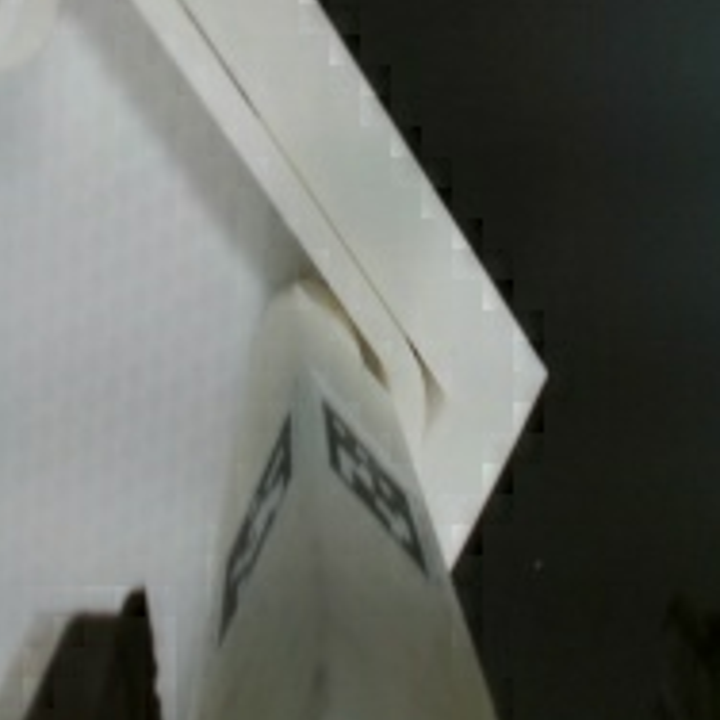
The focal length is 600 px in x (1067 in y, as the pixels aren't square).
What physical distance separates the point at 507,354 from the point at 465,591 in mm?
59

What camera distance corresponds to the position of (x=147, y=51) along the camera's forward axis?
0.526ft

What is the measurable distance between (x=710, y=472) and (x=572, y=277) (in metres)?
0.066

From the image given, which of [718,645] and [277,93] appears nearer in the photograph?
[718,645]

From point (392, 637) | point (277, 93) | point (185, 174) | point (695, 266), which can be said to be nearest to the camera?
point (392, 637)

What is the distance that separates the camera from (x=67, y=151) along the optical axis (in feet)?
0.531

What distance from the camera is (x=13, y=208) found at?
162mm

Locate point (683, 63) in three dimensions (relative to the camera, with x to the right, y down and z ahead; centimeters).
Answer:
(9.9, -5.1, 18.4)

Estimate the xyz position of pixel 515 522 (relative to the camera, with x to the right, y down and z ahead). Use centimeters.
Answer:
(5.1, 3.0, 20.0)

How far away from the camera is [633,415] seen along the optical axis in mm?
200

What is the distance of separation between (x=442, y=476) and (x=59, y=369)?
10.8 cm

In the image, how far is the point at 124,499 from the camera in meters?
0.178

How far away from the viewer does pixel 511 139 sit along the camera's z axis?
181 millimetres

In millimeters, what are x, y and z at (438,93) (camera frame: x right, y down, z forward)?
(23, -44, 176)

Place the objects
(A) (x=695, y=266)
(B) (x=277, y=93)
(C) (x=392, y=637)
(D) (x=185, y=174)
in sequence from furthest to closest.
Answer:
(A) (x=695, y=266), (D) (x=185, y=174), (B) (x=277, y=93), (C) (x=392, y=637)

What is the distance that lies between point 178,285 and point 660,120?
0.486ft

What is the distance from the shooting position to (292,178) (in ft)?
0.479

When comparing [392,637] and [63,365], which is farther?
[63,365]

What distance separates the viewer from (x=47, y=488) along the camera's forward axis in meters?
0.175

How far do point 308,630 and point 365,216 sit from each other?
9.4 cm

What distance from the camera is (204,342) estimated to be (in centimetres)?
17.4

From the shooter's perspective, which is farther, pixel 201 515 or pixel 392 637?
pixel 201 515

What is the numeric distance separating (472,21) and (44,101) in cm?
11.8
